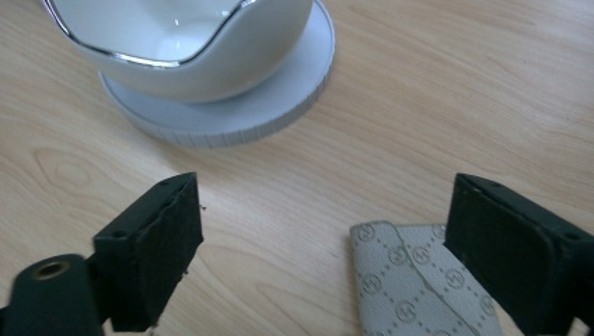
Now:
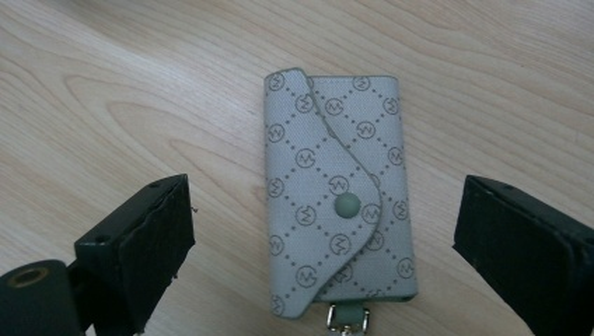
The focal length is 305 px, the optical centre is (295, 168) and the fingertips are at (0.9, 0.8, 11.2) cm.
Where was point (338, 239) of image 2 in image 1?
out of view
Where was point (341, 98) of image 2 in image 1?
[425, 246]
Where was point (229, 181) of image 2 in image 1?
[316, 327]
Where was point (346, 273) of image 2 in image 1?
out of view
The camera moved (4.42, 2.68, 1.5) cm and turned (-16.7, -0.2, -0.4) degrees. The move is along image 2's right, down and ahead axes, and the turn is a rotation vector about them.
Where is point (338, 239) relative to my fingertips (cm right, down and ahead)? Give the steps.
Same point in image 1: out of view, so can't triangulate
Depth ≈ 12.3 cm
Right of the camera = (x - centre x) · depth / focal length = (338 - 295) · 12.3 / 305 = 1.7 cm
Down from the camera = (y - centre y) · depth / focal length = (239 - 168) · 12.3 / 305 = 2.9 cm
From the fingertips = (right, down, depth) - fingertips = (1.7, 2.9, 12.3) - (0.9, 0.8, 11.2) = (0.8, 2.1, 1.1) cm
If I closed now, would that point be between the fingertips? no
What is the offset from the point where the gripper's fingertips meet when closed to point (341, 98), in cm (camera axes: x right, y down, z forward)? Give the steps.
Same point in image 1: (425, 246)
Lens distortion: small
With the camera's turn undone = (425, 246) rotated by (16.7, 0.2, 0.4) degrees = (422, 156)
Shift in x = 422 - 341 = 81 px
Pixels from centre = 422 - 295 = 127 px
Depth = (focal length · move right - pixels from centre · move ahead) / shift = (305 · 4.42 - 127 · 1.5) / 81 = (1348.1 - 190.5) / 81 = 1157.6 / 81 = 14.3 cm
Right of the camera = (x - centre x) · depth / focal length = (341 - 295) · 14.3 / 305 = 2.2 cm
Down from the camera = (y - centre y) · depth / focal length = (98 - 168) · 14.3 / 305 = -3.3 cm
From the fingertips = (right, down, depth) - fingertips = (2.2, -3.3, 14.3) - (0.9, 0.8, 11.2) = (1.3, -4.1, 3.1) cm
If I closed now, would that point be between the fingertips? no
